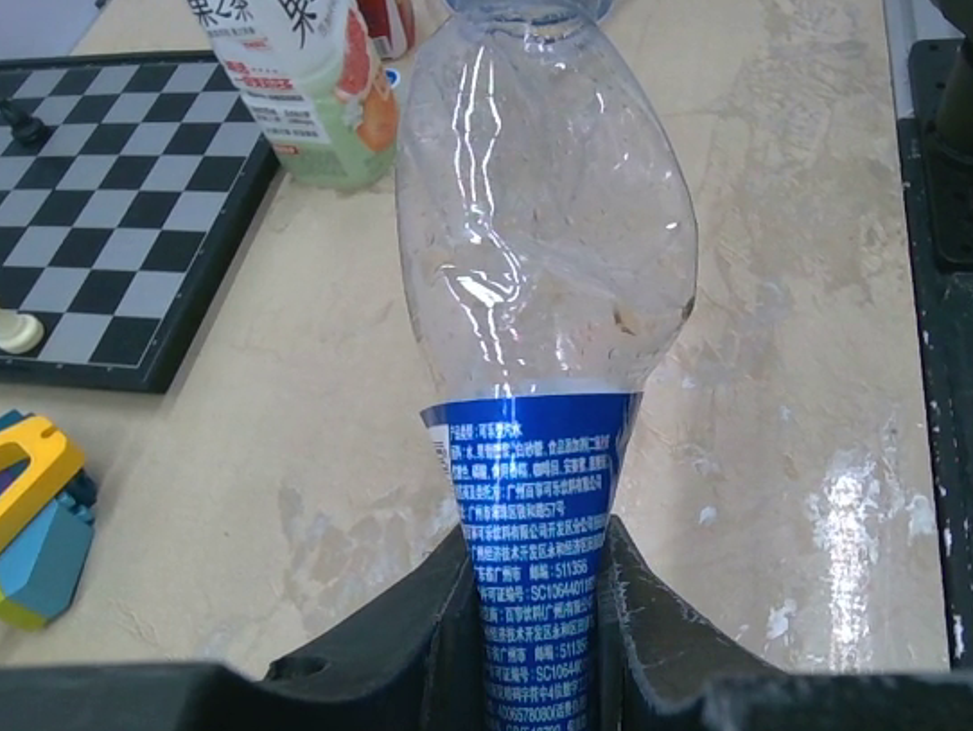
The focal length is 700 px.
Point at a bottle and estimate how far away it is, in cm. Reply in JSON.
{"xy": [291, 42], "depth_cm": 39.4}
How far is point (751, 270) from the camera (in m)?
0.415
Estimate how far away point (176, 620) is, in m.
0.351
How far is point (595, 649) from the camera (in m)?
0.104
